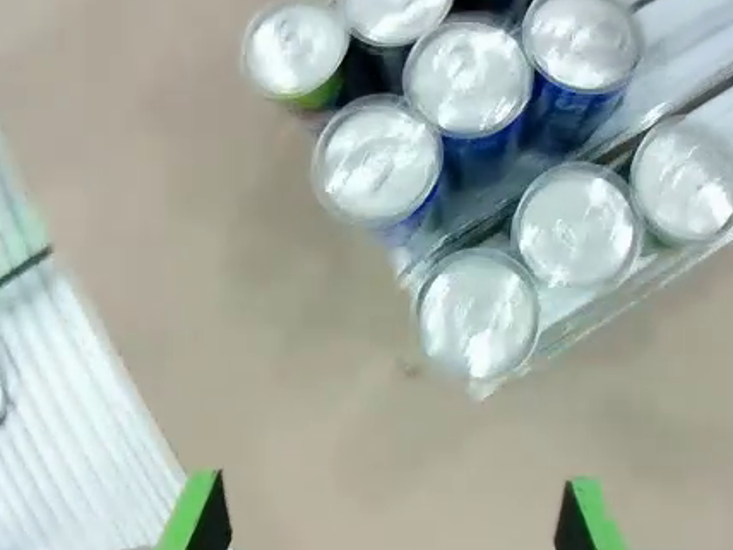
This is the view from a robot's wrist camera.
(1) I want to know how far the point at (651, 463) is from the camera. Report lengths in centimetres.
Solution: Roughly 35.4 cm from the viewpoint.
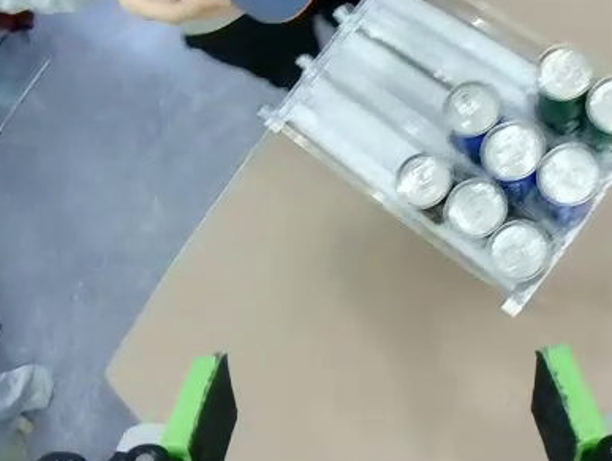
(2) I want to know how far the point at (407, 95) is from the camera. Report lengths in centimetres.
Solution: Roughly 63.7 cm from the viewpoint.
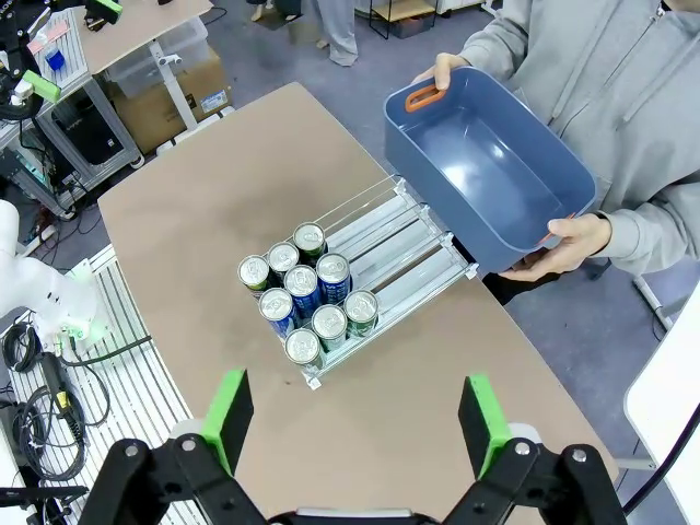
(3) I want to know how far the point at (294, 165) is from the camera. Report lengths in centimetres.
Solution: Roughly 83.9 cm from the viewpoint.
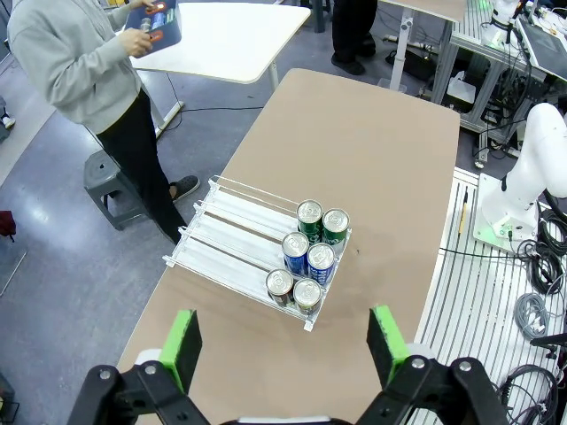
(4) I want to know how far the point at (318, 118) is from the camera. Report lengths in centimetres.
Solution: Roughly 91.1 cm from the viewpoint.
